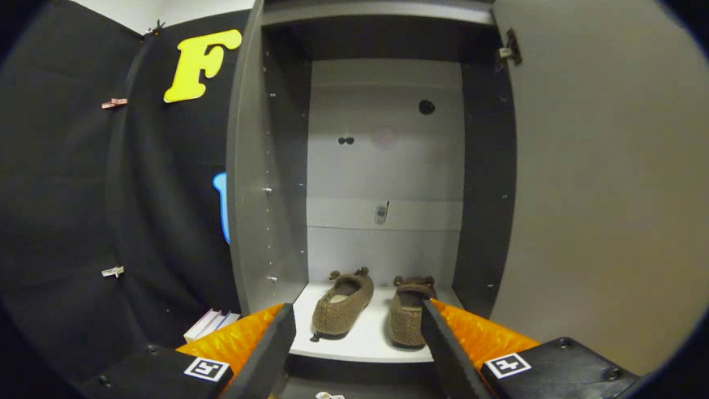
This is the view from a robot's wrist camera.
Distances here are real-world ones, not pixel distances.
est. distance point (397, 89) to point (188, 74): 72.6 cm
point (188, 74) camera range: 69.3 cm
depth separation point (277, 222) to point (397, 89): 8.6 cm
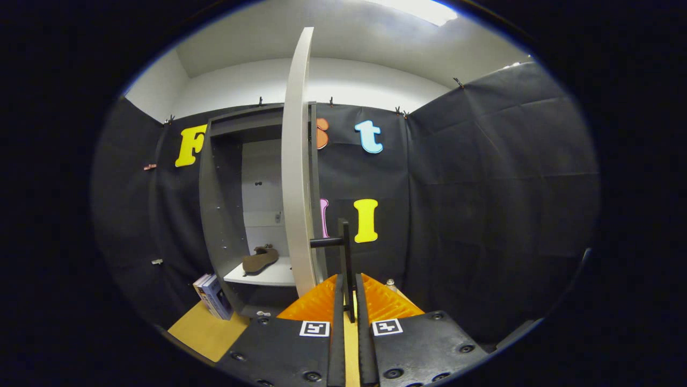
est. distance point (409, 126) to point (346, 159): 21.1 cm
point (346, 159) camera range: 38.0 cm
